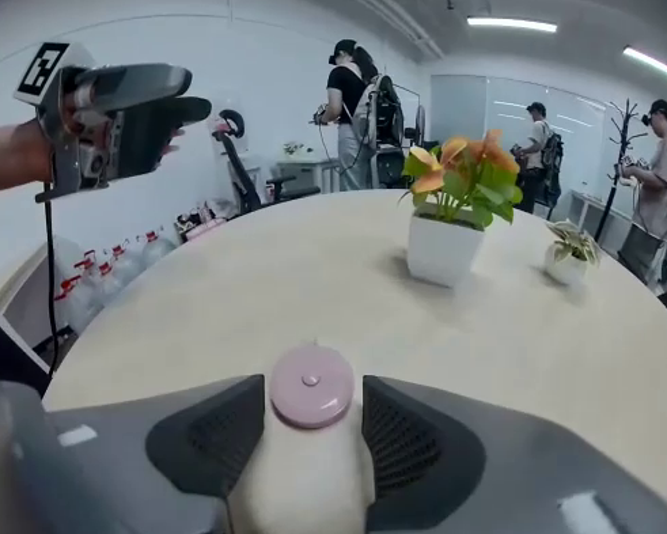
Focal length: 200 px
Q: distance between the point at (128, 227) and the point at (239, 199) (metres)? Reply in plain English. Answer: Taking depth into account, the point at (128, 227) and the point at (239, 199) are 0.795 m apart.
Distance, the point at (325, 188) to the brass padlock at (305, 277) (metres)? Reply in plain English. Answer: This photo doesn't show any brass padlock.
